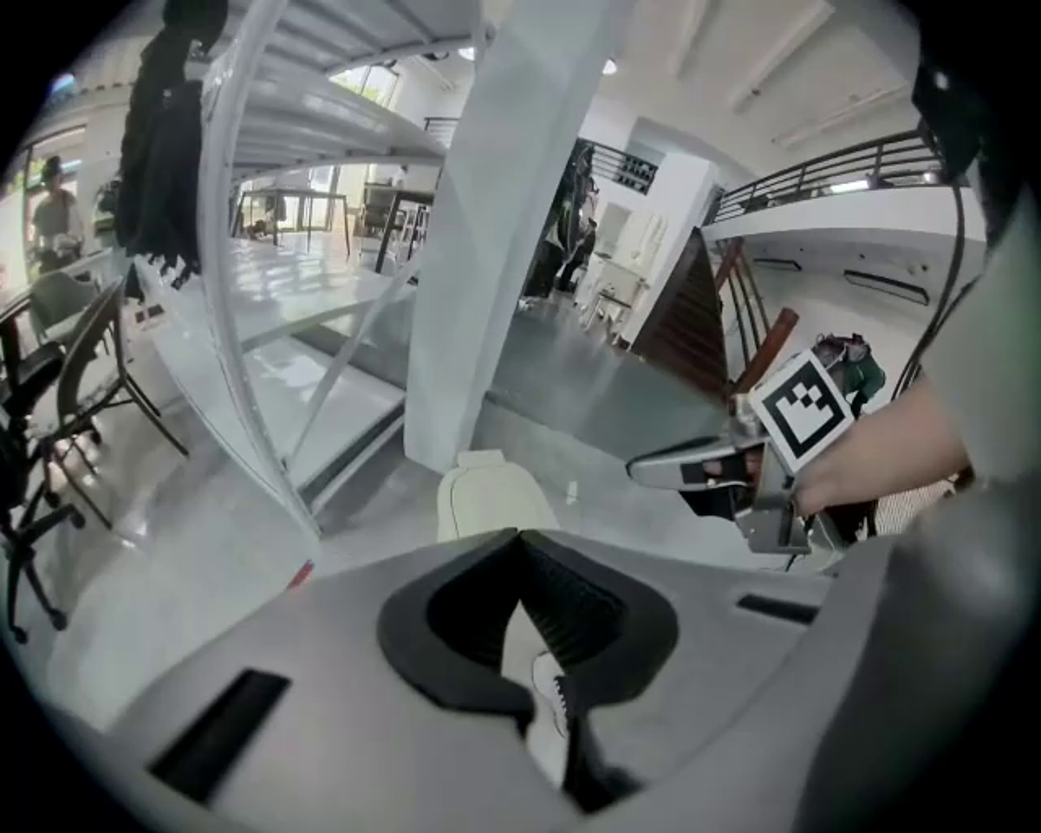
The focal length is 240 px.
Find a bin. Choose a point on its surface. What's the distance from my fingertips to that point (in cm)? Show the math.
Where the fingertips would meet: pixel (536, 523), depth ≈ 11.0 cm
Bin: pixel (487, 495), depth ≈ 44.9 cm
Ahead = object depth − fingertip depth = 44.9 − 11.0 = 33.9 cm
Right of the fingertips ≈ -7.0 cm
Down from the fingertips ≈ 10.8 cm
Distance = √(ahead² + right² + down²) = √(33.9² + (-7.0)² + 10.8²) = 36.3 cm
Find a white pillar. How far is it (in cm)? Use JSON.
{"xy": [505, 213], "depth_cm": 42.5}
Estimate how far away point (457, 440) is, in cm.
81.8
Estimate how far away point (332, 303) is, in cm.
44.9
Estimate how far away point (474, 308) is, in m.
0.553
